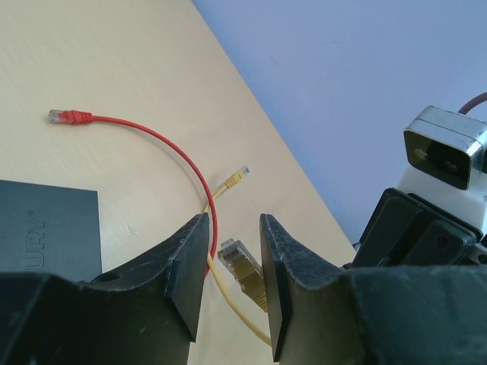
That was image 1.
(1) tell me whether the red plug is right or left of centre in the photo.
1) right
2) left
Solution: 2
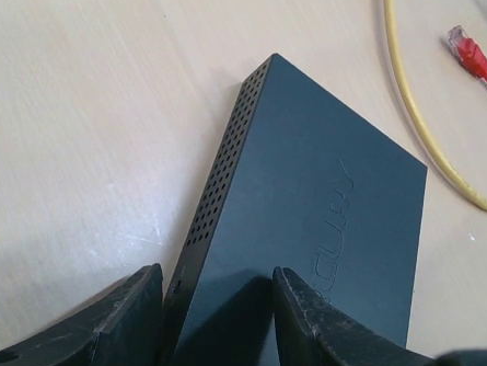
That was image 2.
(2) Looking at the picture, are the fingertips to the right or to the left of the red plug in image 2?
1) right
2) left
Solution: 2
